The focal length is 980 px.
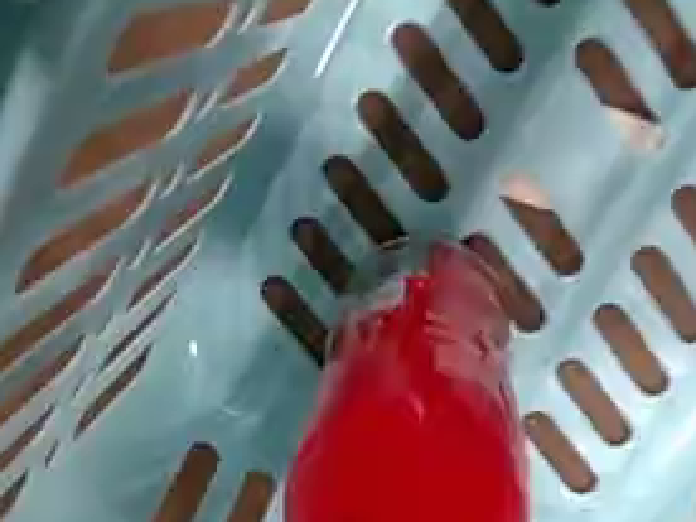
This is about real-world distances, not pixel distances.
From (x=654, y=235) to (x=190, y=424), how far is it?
0.155 metres

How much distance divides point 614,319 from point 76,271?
16.8cm

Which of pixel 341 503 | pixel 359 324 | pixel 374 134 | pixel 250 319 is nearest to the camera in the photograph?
pixel 341 503

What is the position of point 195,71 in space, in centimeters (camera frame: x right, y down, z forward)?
(-3.4, -4.2, 23.0)

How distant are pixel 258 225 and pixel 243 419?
64mm

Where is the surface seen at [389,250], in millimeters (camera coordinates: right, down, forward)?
(13, -3, 300)

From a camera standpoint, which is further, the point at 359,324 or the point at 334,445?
the point at 359,324

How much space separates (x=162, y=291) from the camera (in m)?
0.296

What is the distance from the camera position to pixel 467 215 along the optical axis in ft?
0.971

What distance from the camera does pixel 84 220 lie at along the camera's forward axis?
0.620 feet

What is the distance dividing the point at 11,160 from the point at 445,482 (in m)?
0.079

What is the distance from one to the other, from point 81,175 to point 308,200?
0.435ft

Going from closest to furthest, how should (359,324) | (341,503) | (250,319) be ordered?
(341,503), (359,324), (250,319)

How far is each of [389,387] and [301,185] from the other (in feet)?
0.445

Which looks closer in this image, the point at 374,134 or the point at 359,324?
the point at 359,324

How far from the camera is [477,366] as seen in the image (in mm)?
188

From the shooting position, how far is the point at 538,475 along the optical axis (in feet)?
1.056

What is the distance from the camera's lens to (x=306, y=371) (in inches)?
12.49

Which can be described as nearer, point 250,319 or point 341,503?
point 341,503

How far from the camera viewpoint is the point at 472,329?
212mm

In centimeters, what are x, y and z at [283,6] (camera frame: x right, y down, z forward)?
(-1.6, -6.8, 27.0)

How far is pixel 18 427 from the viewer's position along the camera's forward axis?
21.1 centimetres

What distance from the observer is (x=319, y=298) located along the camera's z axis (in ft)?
1.017
